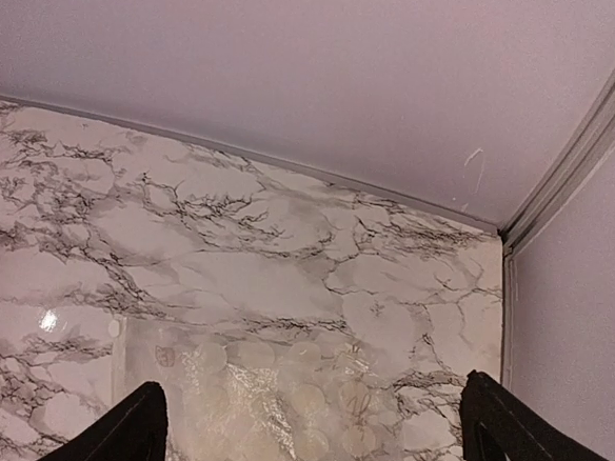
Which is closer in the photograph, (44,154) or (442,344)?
(442,344)

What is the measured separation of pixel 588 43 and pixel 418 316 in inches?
12.92

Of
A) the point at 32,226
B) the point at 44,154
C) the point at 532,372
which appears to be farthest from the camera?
the point at 44,154

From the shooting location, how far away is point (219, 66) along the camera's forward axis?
396 mm

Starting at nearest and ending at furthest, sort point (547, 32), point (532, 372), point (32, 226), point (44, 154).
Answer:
point (547, 32)
point (532, 372)
point (32, 226)
point (44, 154)

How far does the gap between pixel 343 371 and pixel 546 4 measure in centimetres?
38.9

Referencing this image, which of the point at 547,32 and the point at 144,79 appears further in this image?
the point at 144,79

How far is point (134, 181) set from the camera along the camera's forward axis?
1.371 feet

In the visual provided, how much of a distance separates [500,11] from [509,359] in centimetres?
35.2

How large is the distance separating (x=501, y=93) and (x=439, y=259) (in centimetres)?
19.8

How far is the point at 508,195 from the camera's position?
16.24 inches

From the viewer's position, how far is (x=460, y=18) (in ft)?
0.911

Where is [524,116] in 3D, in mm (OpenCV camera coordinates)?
(234, -121, 329)

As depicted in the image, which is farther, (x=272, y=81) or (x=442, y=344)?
(x=272, y=81)

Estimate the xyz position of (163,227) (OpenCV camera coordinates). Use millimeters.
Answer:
(-161, -2, 385)

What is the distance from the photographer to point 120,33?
384mm

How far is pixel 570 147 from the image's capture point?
32.6 centimetres

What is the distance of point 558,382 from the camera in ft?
0.891

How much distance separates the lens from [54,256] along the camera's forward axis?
0.344 metres

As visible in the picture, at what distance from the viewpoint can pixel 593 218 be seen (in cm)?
30.1

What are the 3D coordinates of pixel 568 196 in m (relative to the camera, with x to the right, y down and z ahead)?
(0.307, -0.038, 0.350)

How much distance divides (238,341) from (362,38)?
1.043 feet

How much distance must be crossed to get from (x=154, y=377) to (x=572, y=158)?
0.483 metres
